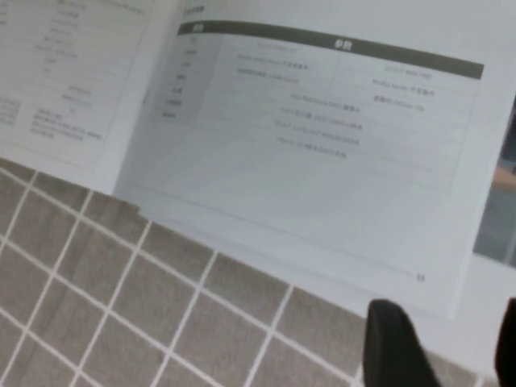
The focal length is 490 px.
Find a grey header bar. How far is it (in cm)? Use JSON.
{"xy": [310, 38], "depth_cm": 26.3}
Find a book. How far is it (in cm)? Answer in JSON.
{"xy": [321, 136], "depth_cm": 24.6}
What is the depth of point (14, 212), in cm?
33.9
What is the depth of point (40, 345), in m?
0.311
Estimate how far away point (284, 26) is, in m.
0.268
